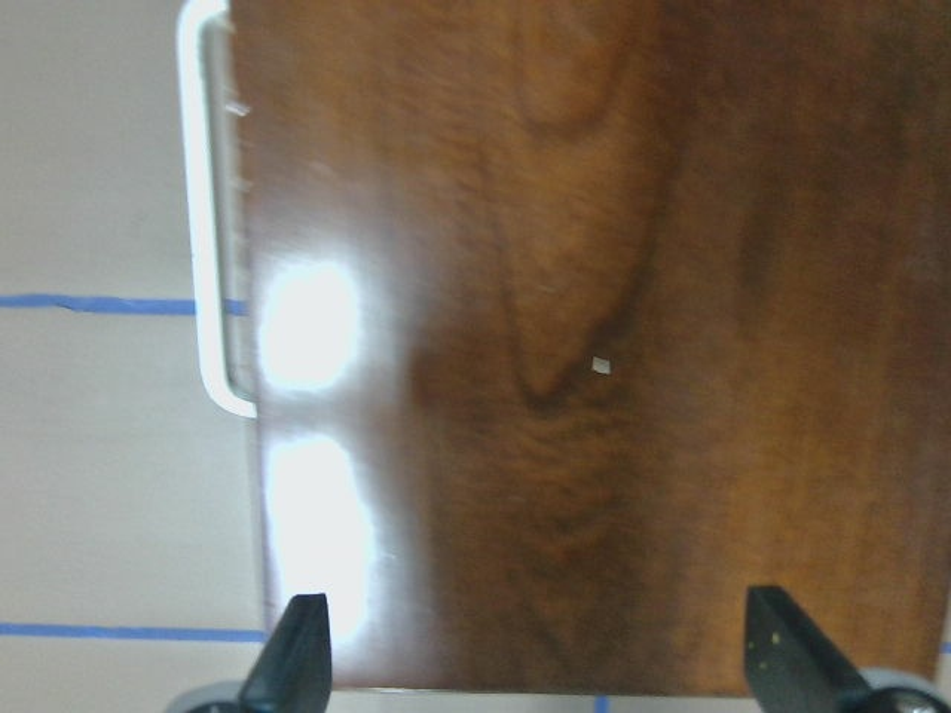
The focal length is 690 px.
What's the camera depth reading for the silver bent handle?
[A] 1.329 metres [B] 0.305 metres [C] 2.776 metres [D] 0.636 metres
-> [B]
Is the silver bent handle on the gripper's right or left side?
[A] left [B] right
-> [A]
